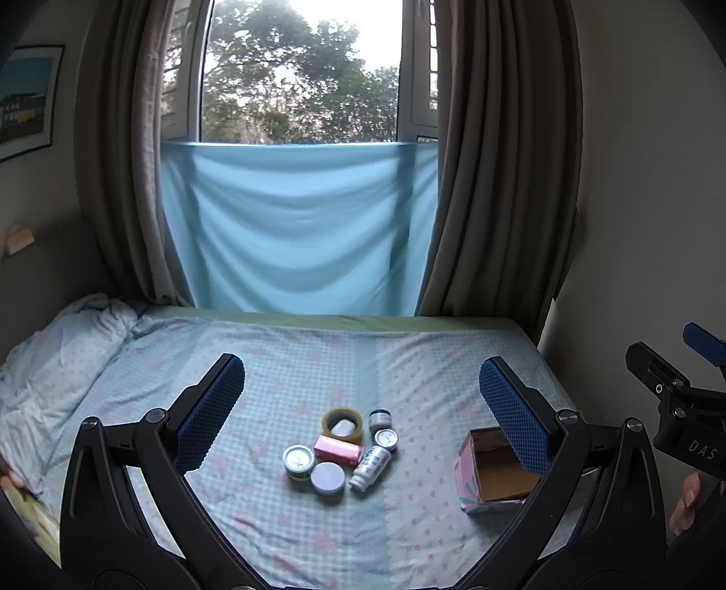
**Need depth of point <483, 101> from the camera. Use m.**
Somewhere near 0.689 metres.

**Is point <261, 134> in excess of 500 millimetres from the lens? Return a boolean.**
True

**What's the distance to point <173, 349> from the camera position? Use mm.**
I'd say 770 millimetres.

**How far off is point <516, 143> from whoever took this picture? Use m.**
Maybe 0.747 metres.

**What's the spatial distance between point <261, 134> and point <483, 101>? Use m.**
Just about 0.843 metres.

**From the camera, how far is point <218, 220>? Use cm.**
It's 106.8 centimetres away.

